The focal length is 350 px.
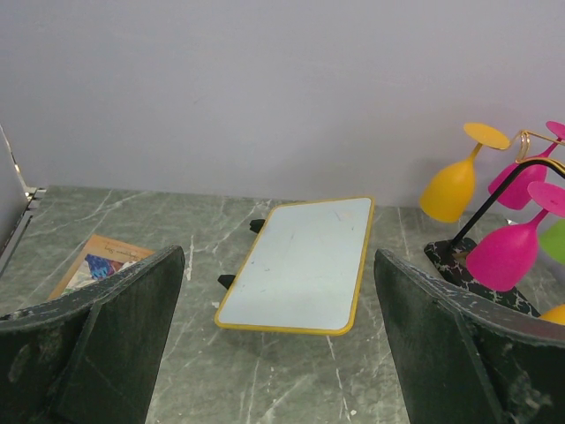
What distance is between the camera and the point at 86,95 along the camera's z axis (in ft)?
1.849

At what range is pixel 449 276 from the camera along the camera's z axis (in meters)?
0.704

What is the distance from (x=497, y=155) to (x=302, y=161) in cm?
46.0

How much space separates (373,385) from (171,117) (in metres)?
0.555

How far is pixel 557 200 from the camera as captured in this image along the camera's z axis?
0.475 metres

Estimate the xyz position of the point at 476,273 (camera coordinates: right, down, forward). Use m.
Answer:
(0.319, 0.097, 0.561)

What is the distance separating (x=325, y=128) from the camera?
67.5cm

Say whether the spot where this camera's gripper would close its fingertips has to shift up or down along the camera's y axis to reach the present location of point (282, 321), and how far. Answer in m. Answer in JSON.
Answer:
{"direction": "down", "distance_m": 0.125}

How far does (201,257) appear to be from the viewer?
62.3 centimetres

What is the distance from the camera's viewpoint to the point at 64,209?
0.635m

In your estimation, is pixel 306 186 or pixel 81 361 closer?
pixel 81 361

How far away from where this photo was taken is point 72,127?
598 mm

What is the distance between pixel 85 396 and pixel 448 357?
0.280ft

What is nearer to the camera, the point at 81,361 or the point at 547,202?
the point at 81,361

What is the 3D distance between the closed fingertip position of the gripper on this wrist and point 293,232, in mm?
478

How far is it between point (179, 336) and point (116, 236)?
0.228 m

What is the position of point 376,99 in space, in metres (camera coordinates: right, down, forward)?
(0.178, -0.215, 0.645)

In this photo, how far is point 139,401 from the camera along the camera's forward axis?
10.6 centimetres

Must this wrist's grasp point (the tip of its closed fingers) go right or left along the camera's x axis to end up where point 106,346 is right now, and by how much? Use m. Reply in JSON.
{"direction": "left", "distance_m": 0.045}

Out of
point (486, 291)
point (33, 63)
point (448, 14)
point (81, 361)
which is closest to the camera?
point (81, 361)

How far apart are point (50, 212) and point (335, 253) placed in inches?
20.24

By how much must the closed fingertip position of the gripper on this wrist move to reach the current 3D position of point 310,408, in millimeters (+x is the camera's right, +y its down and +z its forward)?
(39, 251, 327)

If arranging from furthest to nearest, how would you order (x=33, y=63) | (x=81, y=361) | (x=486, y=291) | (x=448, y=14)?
(x=486, y=291)
(x=448, y=14)
(x=33, y=63)
(x=81, y=361)

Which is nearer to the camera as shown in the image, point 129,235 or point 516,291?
point 129,235

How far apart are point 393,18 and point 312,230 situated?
1.209 ft

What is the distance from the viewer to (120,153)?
64.9 centimetres

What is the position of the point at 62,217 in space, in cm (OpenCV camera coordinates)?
(-39.7, 0.6, 62.0)
